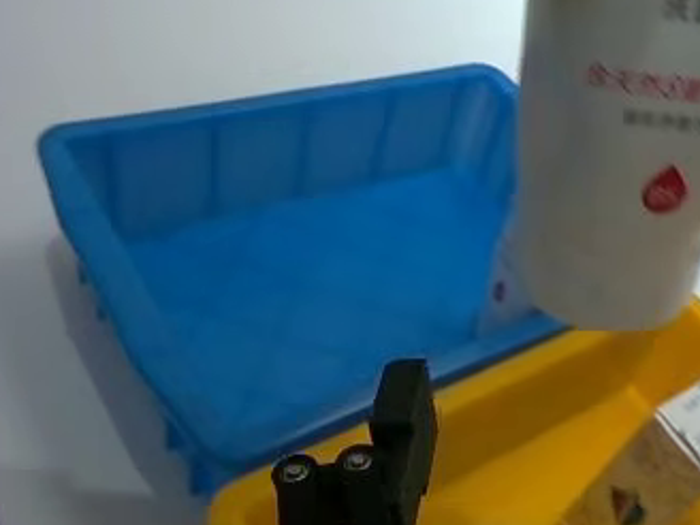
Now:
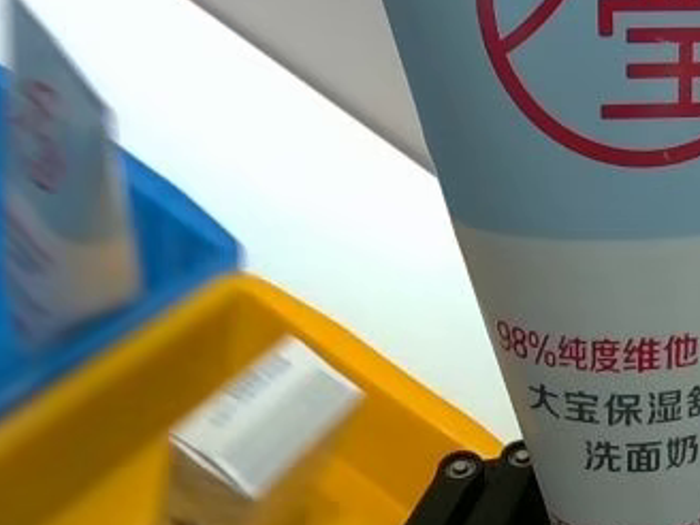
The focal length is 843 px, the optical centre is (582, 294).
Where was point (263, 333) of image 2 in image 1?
[683, 347]
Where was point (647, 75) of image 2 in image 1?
moved
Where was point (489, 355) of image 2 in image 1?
out of view
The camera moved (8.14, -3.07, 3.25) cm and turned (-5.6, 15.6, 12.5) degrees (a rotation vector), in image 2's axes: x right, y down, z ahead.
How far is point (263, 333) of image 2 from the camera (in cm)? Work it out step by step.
Same point in image 1: (683, 347)
Lens distortion: small
With the camera's turn undone = (683, 347) rotated by (5.6, -15.6, -12.5) degrees = (454, 267)
Disparity in x = 454 - 263 = 191 px
Pixels from centre = 454 - 582 = -128 px
Depth = (focal length * move right - pixels from centre * move ahead) / disparity = (843 * 8.14 - (-128) * 3.25) / 191 = (6862.02 - (-416)) / 191 = 7278.02 / 191 = 38.1 cm
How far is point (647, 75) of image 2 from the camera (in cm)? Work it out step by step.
Same point in image 1: it moved, so can't triangulate
Estimated depth ≈ 8.5 cm
